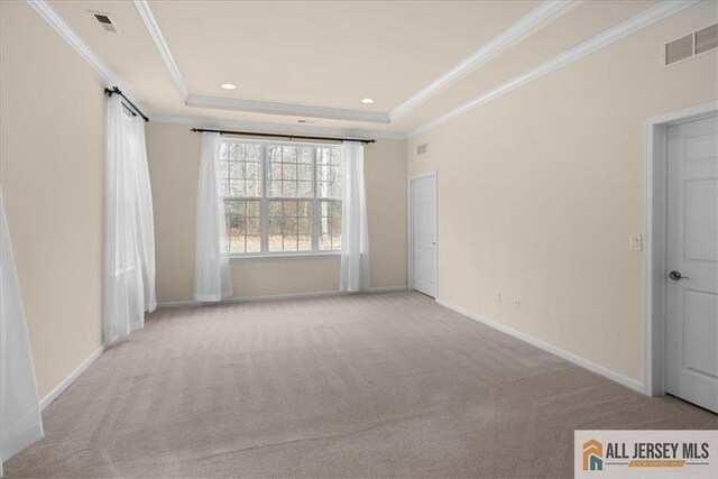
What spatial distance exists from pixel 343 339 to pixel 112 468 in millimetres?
2405

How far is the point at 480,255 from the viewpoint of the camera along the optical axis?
4.76 meters

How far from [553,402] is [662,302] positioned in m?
1.07

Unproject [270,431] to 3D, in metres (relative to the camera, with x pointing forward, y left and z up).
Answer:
(2.33, 0.53, -1.16)

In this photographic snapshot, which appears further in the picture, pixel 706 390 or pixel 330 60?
pixel 330 60

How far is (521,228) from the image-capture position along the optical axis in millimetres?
4051

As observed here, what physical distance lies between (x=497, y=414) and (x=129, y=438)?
225 centimetres

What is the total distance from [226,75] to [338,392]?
348 cm

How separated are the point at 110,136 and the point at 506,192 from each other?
13.5ft

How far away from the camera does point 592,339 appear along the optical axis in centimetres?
323

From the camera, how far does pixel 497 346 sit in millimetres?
3867

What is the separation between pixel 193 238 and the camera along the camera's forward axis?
18.6 ft

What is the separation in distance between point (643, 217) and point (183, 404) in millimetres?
3516

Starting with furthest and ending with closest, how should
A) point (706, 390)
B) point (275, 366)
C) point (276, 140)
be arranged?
1. point (276, 140)
2. point (275, 366)
3. point (706, 390)

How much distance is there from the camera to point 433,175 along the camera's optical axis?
5.84 meters

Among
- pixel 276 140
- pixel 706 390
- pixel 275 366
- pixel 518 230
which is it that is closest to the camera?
pixel 706 390

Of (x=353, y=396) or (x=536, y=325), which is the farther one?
(x=536, y=325)

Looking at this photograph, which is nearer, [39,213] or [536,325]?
[39,213]

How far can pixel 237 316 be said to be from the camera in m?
5.05

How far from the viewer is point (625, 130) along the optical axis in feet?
9.57

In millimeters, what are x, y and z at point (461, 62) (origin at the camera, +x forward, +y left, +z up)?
(3857, -1024, 1768)

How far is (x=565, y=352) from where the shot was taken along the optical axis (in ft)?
11.5

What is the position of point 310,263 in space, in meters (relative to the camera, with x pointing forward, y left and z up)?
(6.28, 0.79, -0.38)
